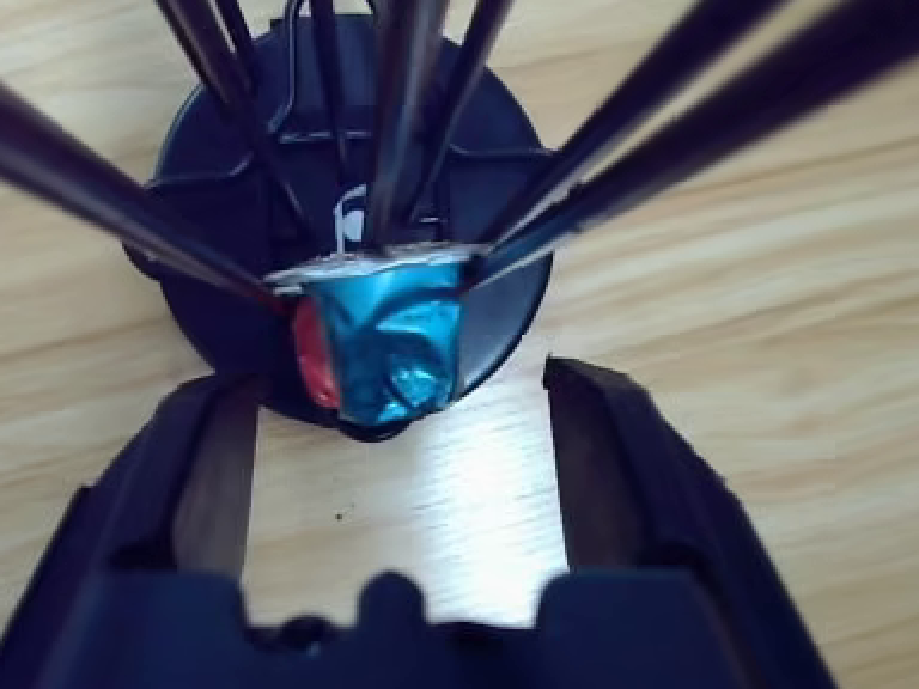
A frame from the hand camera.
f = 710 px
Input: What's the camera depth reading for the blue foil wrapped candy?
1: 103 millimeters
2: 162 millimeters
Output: 1
